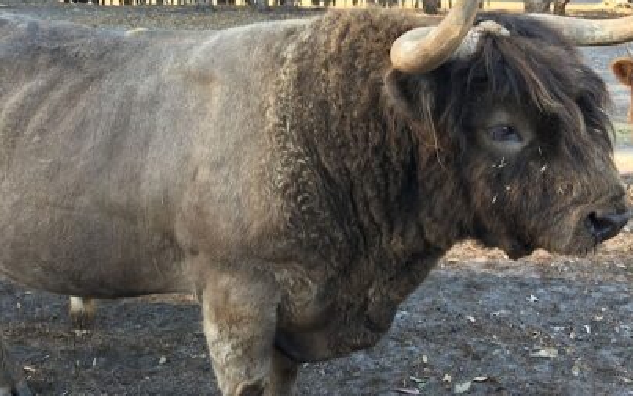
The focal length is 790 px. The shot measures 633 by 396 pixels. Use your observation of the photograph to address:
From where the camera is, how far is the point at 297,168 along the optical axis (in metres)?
3.30

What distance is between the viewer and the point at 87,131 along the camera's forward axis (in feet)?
12.1

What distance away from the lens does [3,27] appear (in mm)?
4254

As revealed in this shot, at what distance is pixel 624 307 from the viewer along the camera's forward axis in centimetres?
591

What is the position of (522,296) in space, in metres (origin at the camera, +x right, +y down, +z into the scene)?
(1.57, 0.74, 6.06)

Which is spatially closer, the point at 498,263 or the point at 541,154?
the point at 541,154

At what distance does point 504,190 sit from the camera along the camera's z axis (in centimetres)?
315

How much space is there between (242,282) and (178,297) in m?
2.77

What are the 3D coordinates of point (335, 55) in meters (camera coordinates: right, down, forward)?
(0.08, -0.61, 3.38)

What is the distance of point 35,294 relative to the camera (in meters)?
6.03

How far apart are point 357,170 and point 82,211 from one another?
50.9 inches

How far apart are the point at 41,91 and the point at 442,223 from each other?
6.72 ft

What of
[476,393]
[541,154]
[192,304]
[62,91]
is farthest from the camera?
[192,304]

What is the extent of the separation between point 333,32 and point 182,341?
2678mm

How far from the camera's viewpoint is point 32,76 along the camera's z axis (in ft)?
13.0

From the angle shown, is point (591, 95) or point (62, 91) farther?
point (62, 91)

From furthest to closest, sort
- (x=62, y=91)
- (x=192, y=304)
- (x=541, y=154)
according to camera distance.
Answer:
1. (x=192, y=304)
2. (x=62, y=91)
3. (x=541, y=154)

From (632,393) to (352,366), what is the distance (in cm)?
167

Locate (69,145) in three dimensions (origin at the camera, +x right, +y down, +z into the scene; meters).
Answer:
(-1.15, -0.25, 3.70)

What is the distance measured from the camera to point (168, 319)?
5.62 m

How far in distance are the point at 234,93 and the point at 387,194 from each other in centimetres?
80

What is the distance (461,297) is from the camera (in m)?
6.01

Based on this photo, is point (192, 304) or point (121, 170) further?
point (192, 304)
